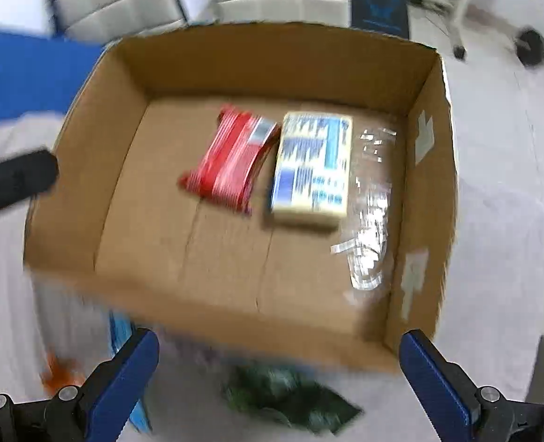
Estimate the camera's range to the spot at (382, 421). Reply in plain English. The range from the camera to the spot at (382, 421) is 0.19 metres.
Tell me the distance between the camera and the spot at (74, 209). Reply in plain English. In camera coordinates, the spot at (74, 209) has a depth of 0.25 metres.
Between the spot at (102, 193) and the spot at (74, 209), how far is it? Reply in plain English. Taking depth into account, the spot at (74, 209) and the spot at (102, 193) are 0.04 metres apart.
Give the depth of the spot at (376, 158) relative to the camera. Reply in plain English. The picture puts the spot at (376, 158) at a depth of 0.25 metres.
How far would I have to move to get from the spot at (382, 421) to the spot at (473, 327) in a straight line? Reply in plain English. The vector from the spot at (382, 421) to the spot at (473, 327) has a length of 0.12 metres.
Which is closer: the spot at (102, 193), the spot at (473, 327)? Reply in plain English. In the comparison between the spot at (102, 193) and the spot at (473, 327), the closer to the camera is the spot at (473, 327).
